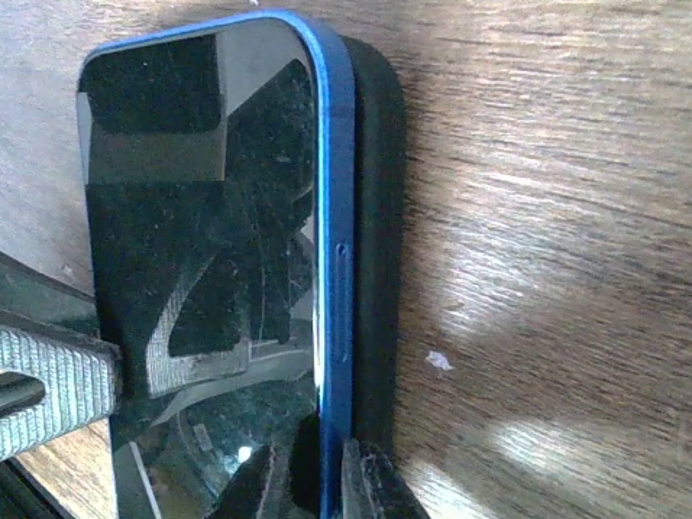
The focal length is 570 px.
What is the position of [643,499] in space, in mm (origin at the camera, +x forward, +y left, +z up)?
(83, -43, -35)

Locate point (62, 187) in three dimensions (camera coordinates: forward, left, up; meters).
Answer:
(0.161, 0.084, 0.021)

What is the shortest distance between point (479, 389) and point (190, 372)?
2.17 inches

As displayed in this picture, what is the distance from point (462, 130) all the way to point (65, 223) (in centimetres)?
12.6

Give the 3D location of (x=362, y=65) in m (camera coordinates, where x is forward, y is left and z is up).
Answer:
(0.088, -0.002, 0.030)

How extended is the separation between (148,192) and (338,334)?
0.163 ft

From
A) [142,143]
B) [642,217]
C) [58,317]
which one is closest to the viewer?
[642,217]

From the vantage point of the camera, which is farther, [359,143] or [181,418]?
[181,418]

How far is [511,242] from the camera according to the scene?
0.293 feet

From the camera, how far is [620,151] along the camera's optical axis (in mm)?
79

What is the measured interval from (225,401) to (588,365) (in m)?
0.063

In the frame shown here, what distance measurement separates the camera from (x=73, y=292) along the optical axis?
0.466 ft

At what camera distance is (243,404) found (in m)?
0.101

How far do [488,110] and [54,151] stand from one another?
0.430 ft

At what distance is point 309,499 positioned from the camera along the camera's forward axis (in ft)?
0.307

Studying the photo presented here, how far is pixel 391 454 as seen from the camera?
106 millimetres

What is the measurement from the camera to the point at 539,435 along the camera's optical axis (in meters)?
0.091

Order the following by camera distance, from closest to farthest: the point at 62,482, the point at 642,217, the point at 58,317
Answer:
the point at 642,217
the point at 58,317
the point at 62,482

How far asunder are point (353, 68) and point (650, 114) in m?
0.041

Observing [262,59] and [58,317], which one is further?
[58,317]

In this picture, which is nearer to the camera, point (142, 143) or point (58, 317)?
point (142, 143)

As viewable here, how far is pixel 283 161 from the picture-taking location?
8.8 cm

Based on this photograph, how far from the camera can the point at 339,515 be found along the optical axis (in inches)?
3.66
